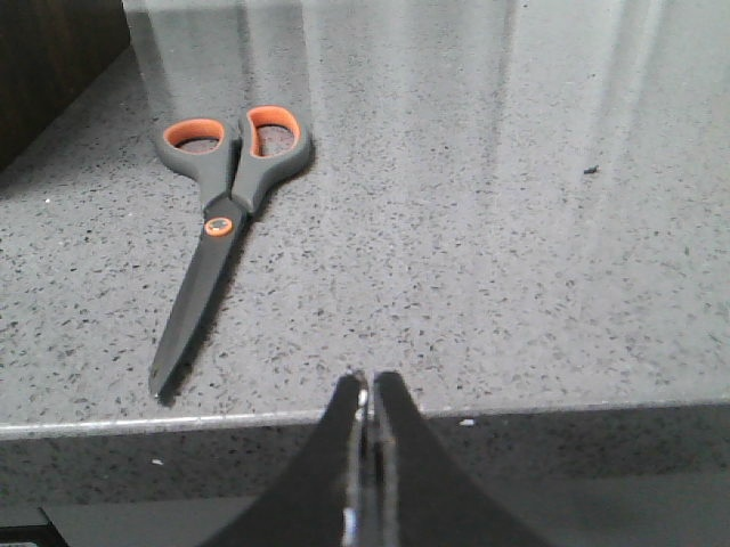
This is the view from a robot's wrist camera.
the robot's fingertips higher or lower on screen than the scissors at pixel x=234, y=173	lower
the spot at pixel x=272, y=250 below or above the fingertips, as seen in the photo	above
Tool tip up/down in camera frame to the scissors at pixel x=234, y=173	up
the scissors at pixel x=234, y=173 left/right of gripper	left
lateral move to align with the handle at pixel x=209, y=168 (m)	left: 0.073
